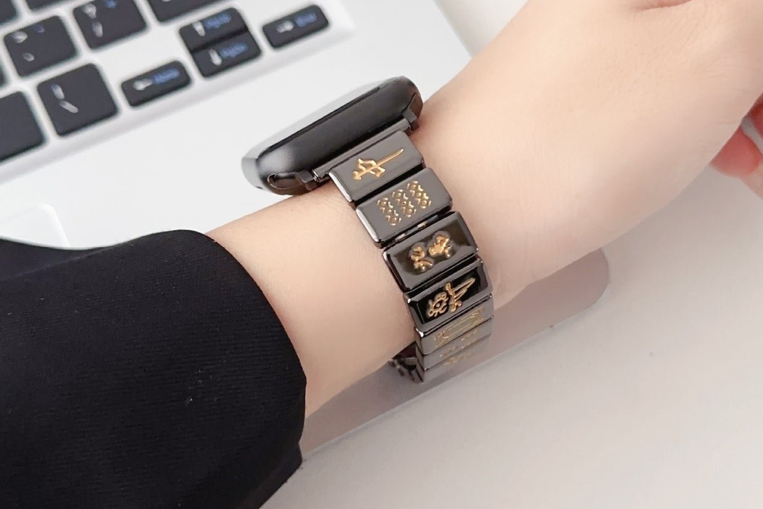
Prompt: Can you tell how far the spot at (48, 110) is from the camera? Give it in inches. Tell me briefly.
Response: Its depth is about 11.6 inches.

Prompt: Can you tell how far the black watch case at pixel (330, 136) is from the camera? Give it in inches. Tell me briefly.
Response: Its depth is about 10.6 inches.

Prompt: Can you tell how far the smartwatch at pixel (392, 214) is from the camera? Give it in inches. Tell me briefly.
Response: Its depth is about 10.6 inches.

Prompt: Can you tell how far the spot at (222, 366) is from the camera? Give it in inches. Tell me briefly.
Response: Its depth is about 9.9 inches.

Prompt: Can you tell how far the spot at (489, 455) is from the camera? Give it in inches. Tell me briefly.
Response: Its depth is about 11.0 inches.

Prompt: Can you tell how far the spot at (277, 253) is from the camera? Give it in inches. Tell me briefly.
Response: Its depth is about 10.8 inches.

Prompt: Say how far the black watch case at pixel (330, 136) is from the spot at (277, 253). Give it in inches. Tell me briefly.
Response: Close to 1.1 inches.

